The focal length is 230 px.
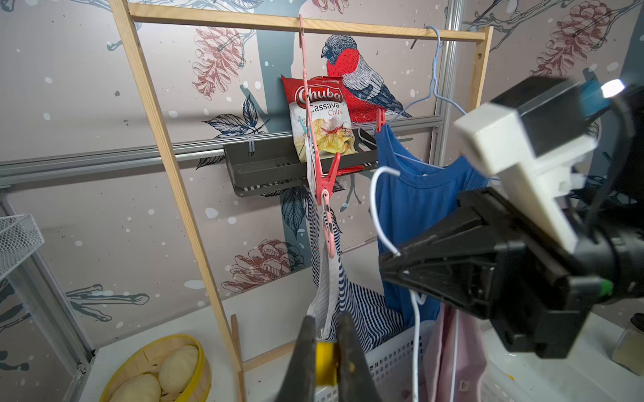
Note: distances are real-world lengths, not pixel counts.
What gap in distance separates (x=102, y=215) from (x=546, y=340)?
730 mm

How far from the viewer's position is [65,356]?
1.688ft

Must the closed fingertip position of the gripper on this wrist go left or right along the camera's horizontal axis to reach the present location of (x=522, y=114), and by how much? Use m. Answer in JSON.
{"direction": "right", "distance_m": 0.097}

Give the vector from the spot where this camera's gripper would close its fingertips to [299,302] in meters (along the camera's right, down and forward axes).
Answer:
(-0.061, 0.231, 0.546)

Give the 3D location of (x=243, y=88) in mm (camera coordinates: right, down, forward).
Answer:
(-197, -258, 578)

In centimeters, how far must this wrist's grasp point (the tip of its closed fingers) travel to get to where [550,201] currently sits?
13.7

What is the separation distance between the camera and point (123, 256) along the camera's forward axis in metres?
0.55

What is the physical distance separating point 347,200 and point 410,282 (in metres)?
0.69

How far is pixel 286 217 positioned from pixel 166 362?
43.5 centimetres

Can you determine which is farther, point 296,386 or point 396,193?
point 396,193

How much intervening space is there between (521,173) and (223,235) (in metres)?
0.68

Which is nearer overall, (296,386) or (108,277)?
(296,386)

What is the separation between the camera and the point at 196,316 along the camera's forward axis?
614 mm

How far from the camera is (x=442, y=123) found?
2.870 feet

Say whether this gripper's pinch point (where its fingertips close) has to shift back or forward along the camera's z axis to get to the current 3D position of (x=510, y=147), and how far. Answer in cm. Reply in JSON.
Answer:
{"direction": "forward", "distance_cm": 2.1}

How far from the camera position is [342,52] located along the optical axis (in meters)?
0.66

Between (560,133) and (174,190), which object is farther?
(174,190)

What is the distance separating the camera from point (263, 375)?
47.0 centimetres

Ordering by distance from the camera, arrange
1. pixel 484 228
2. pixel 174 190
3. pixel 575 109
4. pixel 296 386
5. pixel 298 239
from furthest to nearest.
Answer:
1. pixel 298 239
2. pixel 174 190
3. pixel 484 228
4. pixel 575 109
5. pixel 296 386

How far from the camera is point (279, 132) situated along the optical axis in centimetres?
60.0

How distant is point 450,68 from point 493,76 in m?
0.15

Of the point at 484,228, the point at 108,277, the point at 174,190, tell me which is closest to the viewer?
the point at 484,228

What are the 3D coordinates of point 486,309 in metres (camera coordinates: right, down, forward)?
(0.117, 0.074, 0.159)

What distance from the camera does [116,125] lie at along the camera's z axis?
0.48m

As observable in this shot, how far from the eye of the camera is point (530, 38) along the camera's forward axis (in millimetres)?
619

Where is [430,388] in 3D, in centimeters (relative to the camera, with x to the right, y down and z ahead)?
(11.7, 19.1, 24.0)

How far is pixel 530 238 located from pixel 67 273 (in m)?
0.80
